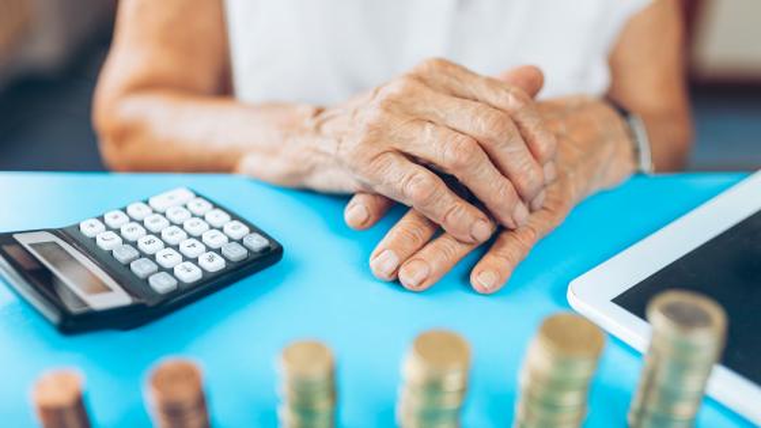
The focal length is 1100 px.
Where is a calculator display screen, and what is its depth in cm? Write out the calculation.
Pixel: (69, 268)
Edge pixels: (36, 242), (105, 292)
Apparent span = sqrt((105 - 36)^2 + (292 - 242)^2) = 85 px
Real span: about 3.7 cm
Distance from the camera = focal length * real span / apparent span = 1100 * 3.7 / 85 = 47.9 cm
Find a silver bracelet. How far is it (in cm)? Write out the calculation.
Pixel: (638, 139)
Edge pixels: (613, 102), (650, 173)
Apparent span = sqrt((650 - 613)^2 + (173 - 102)^2) = 80 px
Real span: about 4.7 cm
Distance from the camera = focal length * real span / apparent span = 1100 * 4.7 / 80 = 64.6 cm
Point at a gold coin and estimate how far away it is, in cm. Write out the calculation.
Pixel: (686, 317)
Edge pixels: (647, 309), (726, 326)
Apparent span = sqrt((726 - 647)^2 + (326 - 309)^2) = 81 px
Real span: about 2.8 cm
Distance from the camera = focal length * real span / apparent span = 1100 * 2.8 / 81 = 38.0 cm
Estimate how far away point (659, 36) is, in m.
0.777
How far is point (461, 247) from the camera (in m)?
0.531
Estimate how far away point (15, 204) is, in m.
0.557
